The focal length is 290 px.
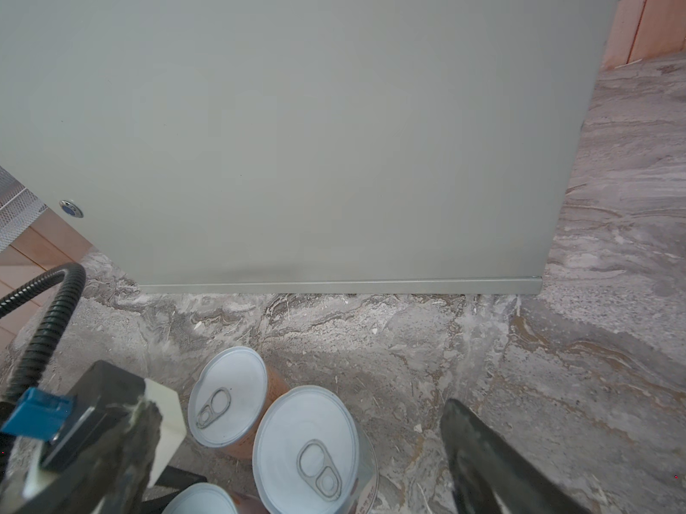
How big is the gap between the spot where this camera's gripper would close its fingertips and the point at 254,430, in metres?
0.146

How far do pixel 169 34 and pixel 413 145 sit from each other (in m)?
0.166

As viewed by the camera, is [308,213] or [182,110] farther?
[308,213]

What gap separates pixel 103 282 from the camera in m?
0.507

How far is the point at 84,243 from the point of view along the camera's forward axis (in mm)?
665

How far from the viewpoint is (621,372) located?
0.236 meters

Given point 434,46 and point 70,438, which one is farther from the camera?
point 434,46

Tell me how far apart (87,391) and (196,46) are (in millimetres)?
185

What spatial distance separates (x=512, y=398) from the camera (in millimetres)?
238

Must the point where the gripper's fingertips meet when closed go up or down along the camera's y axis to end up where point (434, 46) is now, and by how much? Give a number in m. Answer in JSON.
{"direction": "up", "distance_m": 0.150}

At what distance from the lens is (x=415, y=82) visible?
168 millimetres

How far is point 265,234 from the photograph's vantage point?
0.284 metres

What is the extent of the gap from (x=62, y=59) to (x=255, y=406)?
28.2 centimetres

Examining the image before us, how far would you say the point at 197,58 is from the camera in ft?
0.556

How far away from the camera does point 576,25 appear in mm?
145

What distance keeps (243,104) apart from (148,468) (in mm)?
192

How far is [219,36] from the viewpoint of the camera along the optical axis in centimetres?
15.9

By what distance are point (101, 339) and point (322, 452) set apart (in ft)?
1.407

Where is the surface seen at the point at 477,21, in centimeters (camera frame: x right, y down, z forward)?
(6.2, -10.5, 14.6)

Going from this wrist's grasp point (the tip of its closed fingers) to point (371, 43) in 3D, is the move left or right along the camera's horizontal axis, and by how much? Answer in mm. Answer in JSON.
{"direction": "right", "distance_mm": 31}

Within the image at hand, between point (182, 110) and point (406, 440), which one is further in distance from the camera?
point (406, 440)

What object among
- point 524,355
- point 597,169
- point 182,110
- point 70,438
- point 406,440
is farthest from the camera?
point 597,169

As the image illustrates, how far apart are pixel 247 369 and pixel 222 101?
0.198m

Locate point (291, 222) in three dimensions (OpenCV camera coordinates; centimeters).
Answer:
(-5.0, -3.0, 26.6)

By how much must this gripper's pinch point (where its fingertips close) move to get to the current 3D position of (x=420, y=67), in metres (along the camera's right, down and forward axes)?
(0.057, -0.145, 0.068)

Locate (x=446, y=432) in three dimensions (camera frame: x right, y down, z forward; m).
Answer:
(0.033, 0.054, 0.101)

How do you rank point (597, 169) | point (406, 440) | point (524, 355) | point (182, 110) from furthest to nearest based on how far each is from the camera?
point (597, 169), point (524, 355), point (406, 440), point (182, 110)
